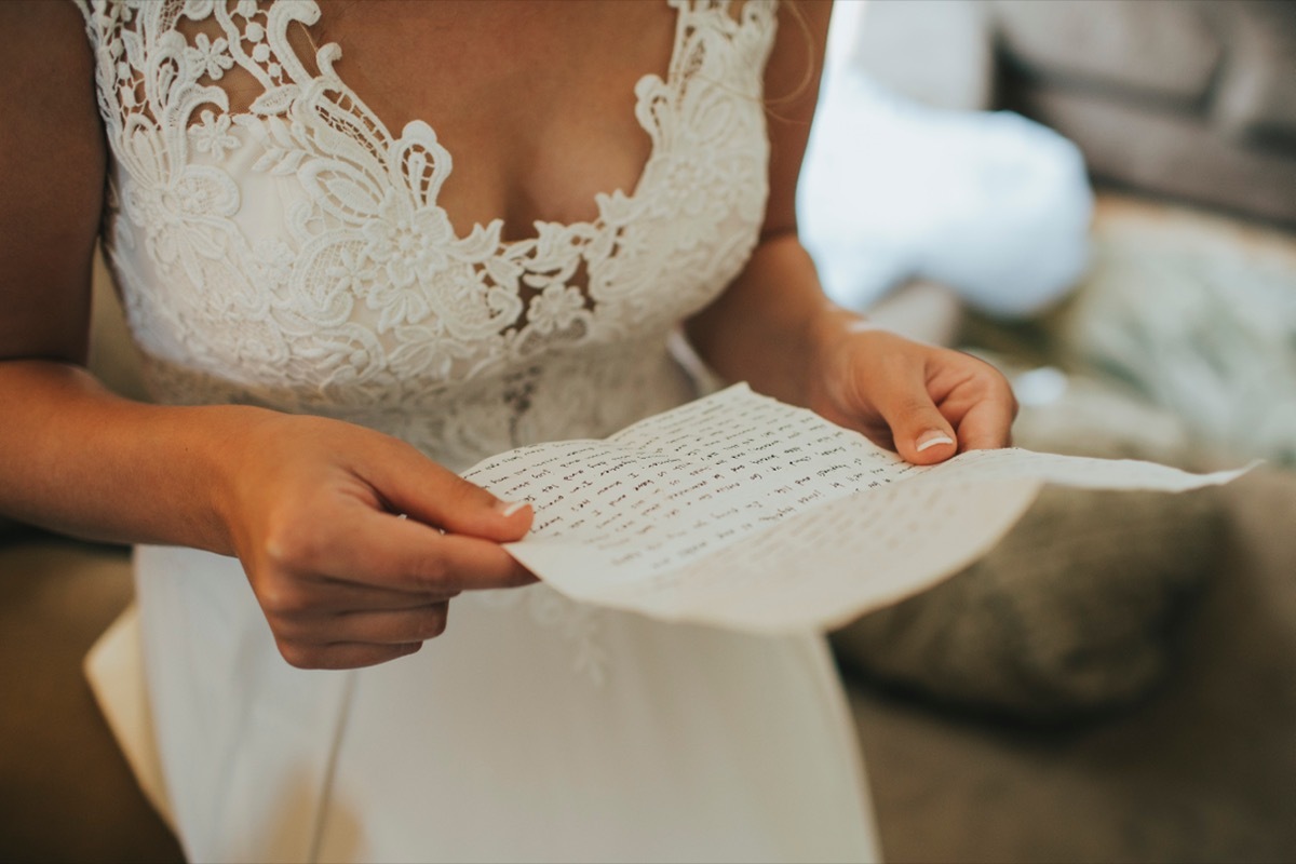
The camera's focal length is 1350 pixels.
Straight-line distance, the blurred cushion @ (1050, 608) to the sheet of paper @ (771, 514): 64 cm.
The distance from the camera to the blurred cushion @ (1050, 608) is 105 cm.
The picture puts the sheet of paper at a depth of 48 cm.
